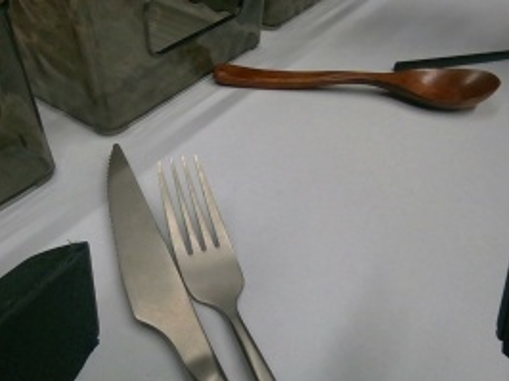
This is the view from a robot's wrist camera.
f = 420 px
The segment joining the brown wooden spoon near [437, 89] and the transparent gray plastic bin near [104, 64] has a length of twenty centimetres.
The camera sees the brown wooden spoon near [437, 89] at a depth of twenty-six centimetres.
